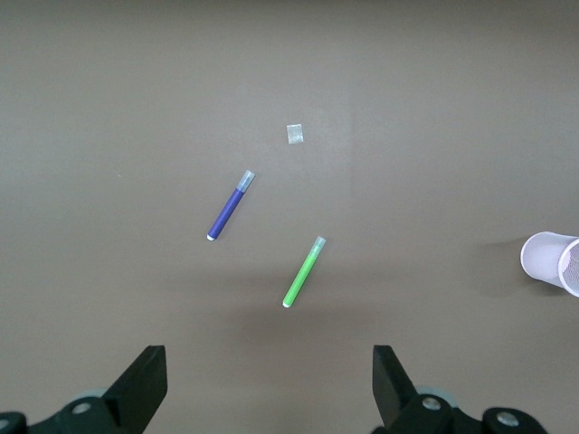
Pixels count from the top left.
remaining stroke from fingertips to the purple pen near (x=228, y=210) (mm): 420
left/right shift for the green pen near (x=306, y=267) (mm): right: 32
the purple pen near (x=228, y=210) left-right relation to gripper: left
gripper approach offset of the green pen near (x=306, y=267) (mm): 413
